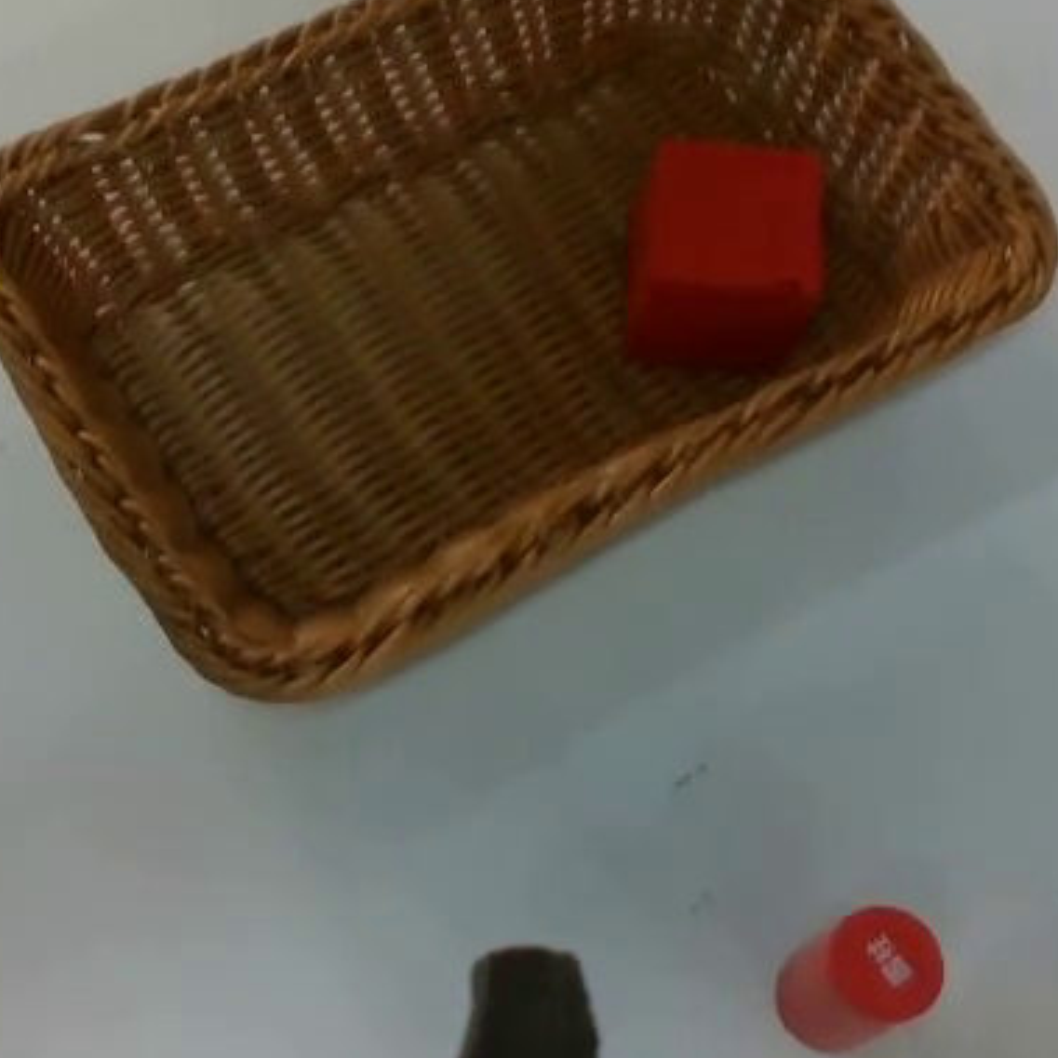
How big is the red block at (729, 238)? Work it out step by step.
Physical size ~ 6.6 cm
Opposite edges: (720, 366), (737, 147)
Apparent size = sqrt((737 - 720)**2 + (366 - 147)**2) = 220 px
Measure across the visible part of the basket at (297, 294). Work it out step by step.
Physical size ~ 29.4 cm
Opposite edges: (69, 480), (900, 17)
Apparent size = sqrt((900 - 69)**2 + (480 - 17)**2) = 951 px
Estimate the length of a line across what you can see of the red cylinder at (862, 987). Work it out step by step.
Physical size ~ 2.8 cm
Opposite edges: (832, 927), (884, 1032)
Apparent size = sqrt((884 - 832)**2 + (1032 - 927)**2) = 117 px
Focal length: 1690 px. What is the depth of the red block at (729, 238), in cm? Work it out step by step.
Distance from the camera = focal length * physical size / apparent size = 1690 * 6.6 / 220 = 50.7 cm
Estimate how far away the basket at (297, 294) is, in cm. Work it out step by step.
Distance from the camera = focal length * physical size / apparent size = 1690 * 29.4 / 951 = 52.2 cm
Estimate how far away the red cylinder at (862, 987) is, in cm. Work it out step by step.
Distance from the camera = focal length * physical size / apparent size = 1690 * 2.8 / 117 = 40.4 cm
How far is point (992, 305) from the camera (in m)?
0.499
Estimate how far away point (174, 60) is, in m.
0.598
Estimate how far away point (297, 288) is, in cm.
54.7
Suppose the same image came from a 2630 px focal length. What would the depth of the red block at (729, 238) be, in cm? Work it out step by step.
Distance from the camera = focal length * physical size / apparent size = 2630 * 6.6 / 220 = 78.9 cm
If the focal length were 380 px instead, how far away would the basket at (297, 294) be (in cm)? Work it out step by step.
Distance from the camera = focal length * physical size / apparent size = 380 * 29.4 / 951 = 11.7 cm
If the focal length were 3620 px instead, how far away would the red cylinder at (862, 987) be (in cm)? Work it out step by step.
Distance from the camera = focal length * physical size / apparent size = 3620 * 2.8 / 117 = 86.6 cm
